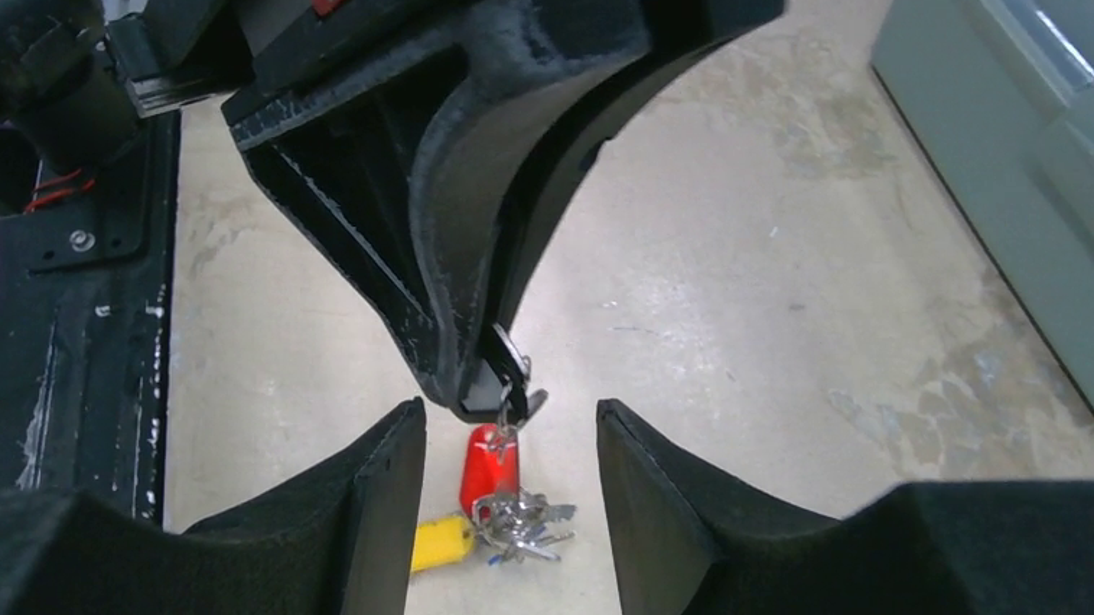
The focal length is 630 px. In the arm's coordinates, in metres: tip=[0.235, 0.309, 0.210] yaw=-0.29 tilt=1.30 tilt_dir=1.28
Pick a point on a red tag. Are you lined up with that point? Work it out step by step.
Red tag: at (492, 468)
Going straight down, the gripper lands at: (511, 392)
Gap right in the picture ≈ -0.011 m
Gap up in the picture ≈ 0.019 m, after correcting for the viewing angle (in raw pixels, the point is below the landing spot)
Picture right, in the arm's axes = (cos(yaw), sin(yaw)) = (cos(-0.29), sin(-0.29)) = (0.958, -0.286)
Picture up, in the arm's axes = (-sin(yaw), cos(yaw)) = (0.286, 0.958)
Move = gap right × picture right + gap up × picture up = -0.011 × (0.958, -0.286) + 0.019 × (0.286, 0.958) = (-0.005, 0.021) m
Target = tip + move = (0.235, 0.309) + (-0.005, 0.021) = (0.230, 0.330) m
Length of the move = √((-0.005)² + 0.021²) = 0.022 m
Lined up (within 0.02 m)? 0.022 ≥ 0.02, so no
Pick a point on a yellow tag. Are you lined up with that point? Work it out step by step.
Yellow tag: at (442, 536)
Going straight down, the gripper lands at: (511, 392)
Gap right in the picture ≈ -0.036 m
Gap up in the picture ≈ -0.013 m
Picture right, in the arm's axes = (cos(yaw), sin(yaw)) = (cos(-0.29), sin(-0.29)) = (0.958, -0.286)
Picture up, in the arm's axes = (-sin(yaw), cos(yaw)) = (0.286, 0.958)
Move = gap right × picture right + gap up × picture up = -0.036 × (0.958, -0.286) + (-0.013) × (0.286, 0.958) = (-0.038, -0.002) m
Target = tip + move = (0.235, 0.309) + (-0.038, -0.002) = (0.197, 0.307) m
Length of the move = √((-0.038)² + (-0.002)²) = 0.038 m
Lined up (within 0.02 m)? 0.038 ≥ 0.02, so no
